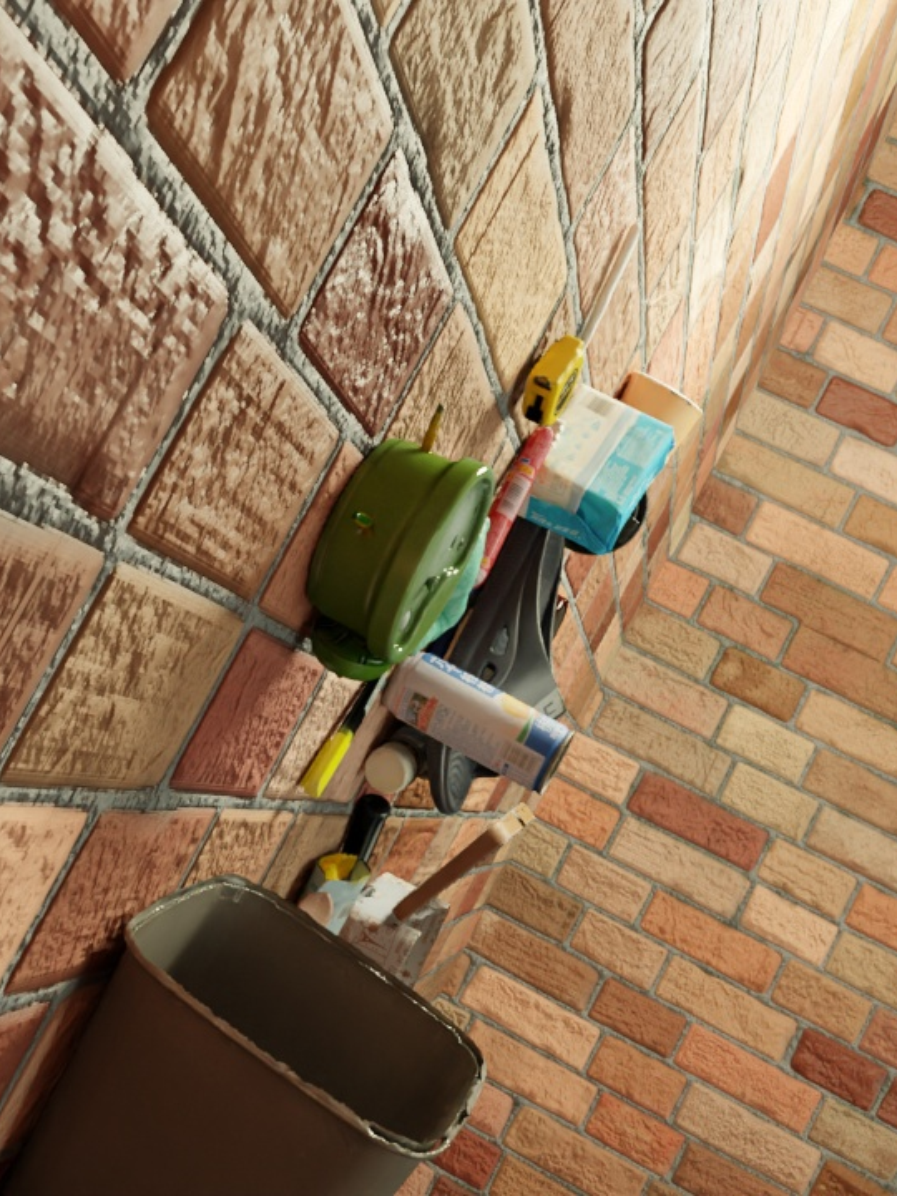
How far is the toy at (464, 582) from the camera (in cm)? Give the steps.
Edge pixels: (487, 523), (424, 649)
Physical size across the line of sight ≈ 9.9 cm
Apparent size = √((487 - 424)² + (649 - 523)²) = 141 px
Focal length ≈ 1520 px
Distance = focal length × physical size / apparent size = 1520 × 9.9 / 141 = 106.7 cm
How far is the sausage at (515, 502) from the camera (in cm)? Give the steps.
Edge pixels: (547, 425), (474, 585)
Physical size across the line of sight ≈ 13.0 cm
Apparent size = √((547 - 474)² + (585 - 425)²) = 176 px
Distance = focal length × physical size / apparent size = 1520 × 13.0 / 176 = 112.3 cm
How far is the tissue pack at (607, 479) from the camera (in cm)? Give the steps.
Edge pixels: (630, 405), (564, 538)
Physical size across the line of sight ≈ 11.8 cm
Apparent size = √((630 - 564)² + (538 - 405)²) = 148 px
Distance = focal length × physical size / apparent size = 1520 × 11.8 / 148 = 121.2 cm
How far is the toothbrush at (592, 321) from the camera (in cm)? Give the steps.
Edge pixels: (634, 227), (540, 424)
Physical size across the line of sight ≈ 16.3 cm
Apparent size = √((634 - 540)² + (424 - 227)²) = 218 px
Distance = focal length × physical size / apparent size = 1520 × 16.3 / 218 = 113.7 cm
